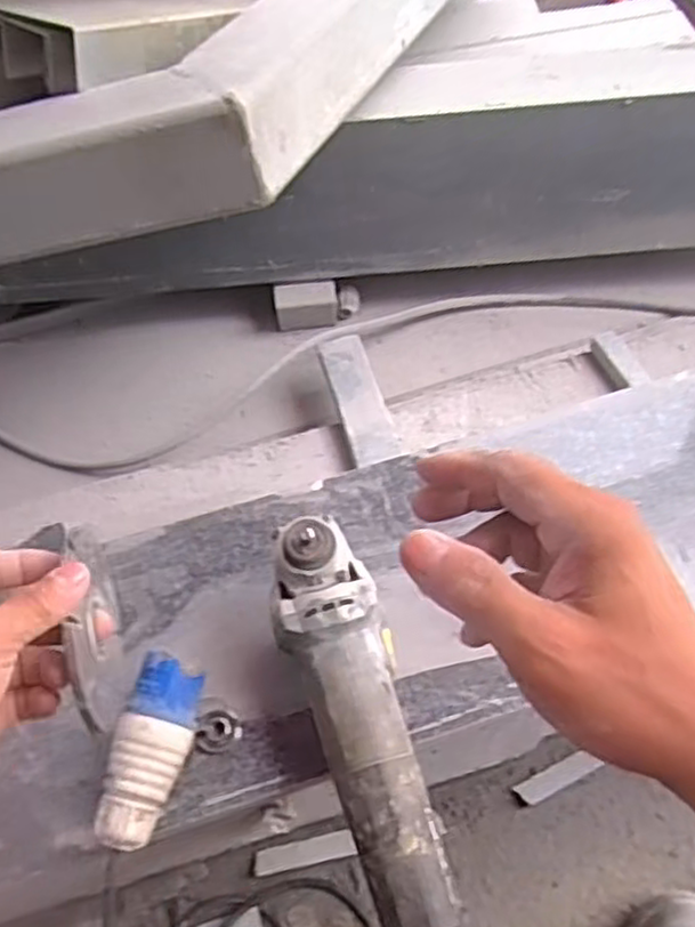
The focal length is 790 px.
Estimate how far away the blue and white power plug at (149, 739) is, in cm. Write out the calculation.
Opposite edges: (184, 666), (104, 847)
Physical size: about 12.8 cm
Size in the image = sqrt((184 - 104)^2 + (847 - 666)^2) = 198 px
Depth = focal length * physical size / size in the image = 790 * 12.8 / 198 = 51.1 cm
